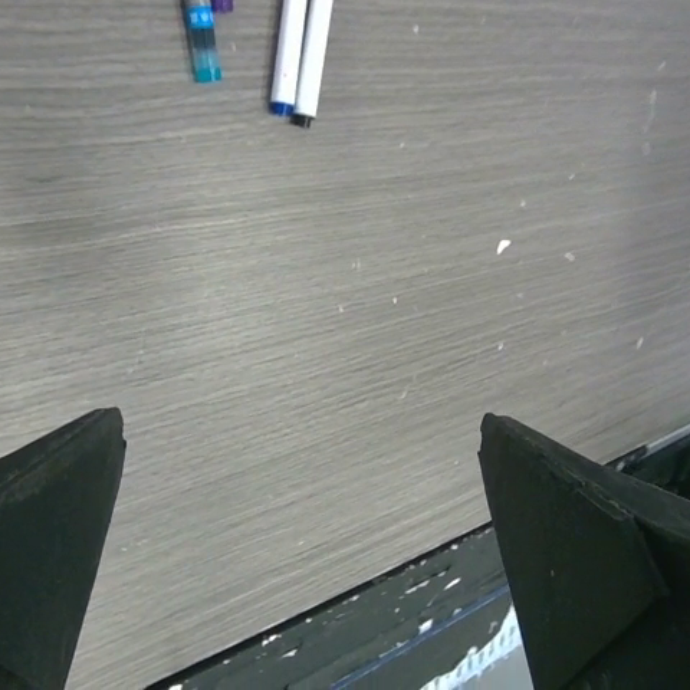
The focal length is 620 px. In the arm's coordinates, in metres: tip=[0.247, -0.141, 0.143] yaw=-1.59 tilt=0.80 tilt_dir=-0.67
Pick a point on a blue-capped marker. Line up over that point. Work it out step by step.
Blue-capped marker: pixel (201, 42)
Where the gripper would land: (134, 322)
Offset right in the image ≈ 0.031 m
Offset up in the image ≈ 0.109 m
Image right, in the arm's axes = (cos(yaw), sin(yaw)) = (cos(-1.59), sin(-1.59)) = (-0.019, -1.000)
Image up, in the arm's axes = (-sin(yaw), cos(yaw)) = (1.000, -0.019)
Move = offset right × image right + offset up × image up = 0.031 × (-0.019, -1.000) + 0.109 × (1.000, -0.019) = (0.108, -0.033) m
Target = tip + move = (0.247, -0.141) + (0.108, -0.033) = (0.355, -0.174) m
Length of the move = √(0.108² + (-0.033)²) = 0.113 m
Lined up before the move (within 0.02 m)? 0.113 ≥ 0.02, so no
